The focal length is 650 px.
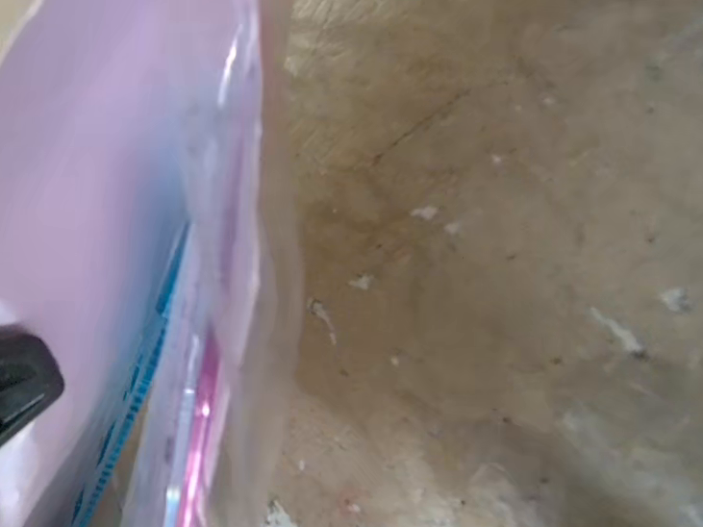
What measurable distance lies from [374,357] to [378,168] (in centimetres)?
4.1

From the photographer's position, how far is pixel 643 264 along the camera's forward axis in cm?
13.5

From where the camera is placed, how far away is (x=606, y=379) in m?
0.135

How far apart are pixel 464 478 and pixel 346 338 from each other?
0.122 ft

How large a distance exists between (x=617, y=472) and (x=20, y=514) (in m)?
0.116

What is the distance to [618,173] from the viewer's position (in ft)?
0.454

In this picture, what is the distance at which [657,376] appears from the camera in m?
0.131

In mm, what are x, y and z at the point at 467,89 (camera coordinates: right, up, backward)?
(21, 34, -154)

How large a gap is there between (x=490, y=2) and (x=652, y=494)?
3.64 inches

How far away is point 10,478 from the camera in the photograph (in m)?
0.122

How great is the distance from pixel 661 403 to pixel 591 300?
19 millimetres

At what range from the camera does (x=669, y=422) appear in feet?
0.425

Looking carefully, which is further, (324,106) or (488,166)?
(324,106)

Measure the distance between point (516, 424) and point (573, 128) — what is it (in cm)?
5.3

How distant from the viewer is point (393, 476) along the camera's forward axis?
0.494 feet

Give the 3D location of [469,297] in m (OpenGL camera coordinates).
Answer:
(0.021, -0.007, -0.148)

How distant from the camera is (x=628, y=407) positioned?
132mm

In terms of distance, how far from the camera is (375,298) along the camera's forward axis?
0.158 m

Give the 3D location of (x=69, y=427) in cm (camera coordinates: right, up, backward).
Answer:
(-5.9, -3.3, -12.7)
